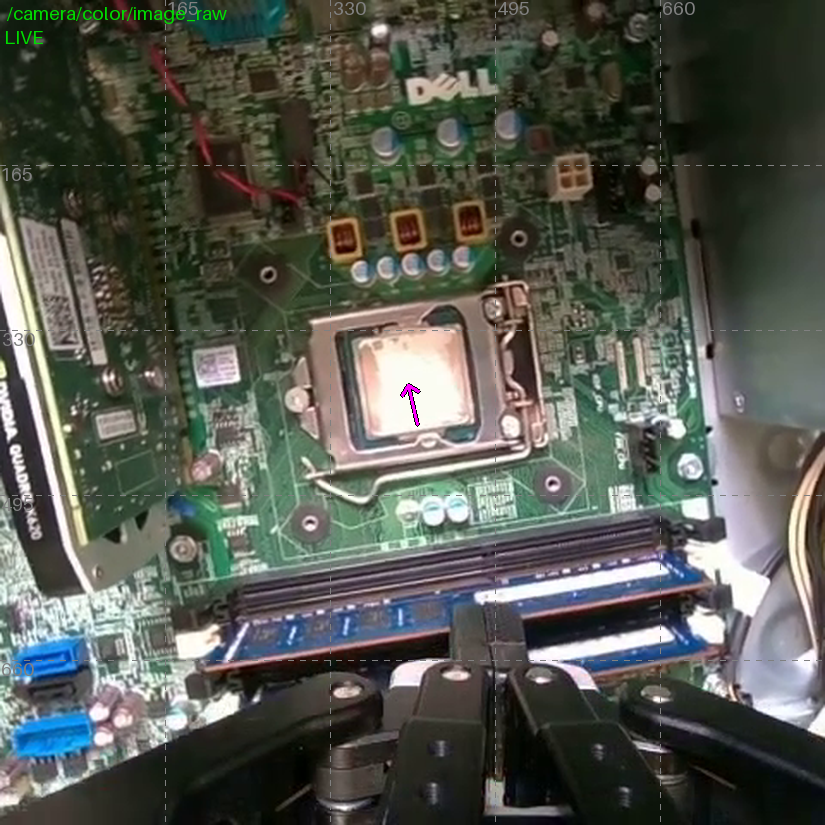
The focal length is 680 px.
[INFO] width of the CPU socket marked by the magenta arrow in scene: 5.1 cm
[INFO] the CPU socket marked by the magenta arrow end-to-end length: 7.3 cm
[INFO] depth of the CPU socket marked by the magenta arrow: 19.9 cm
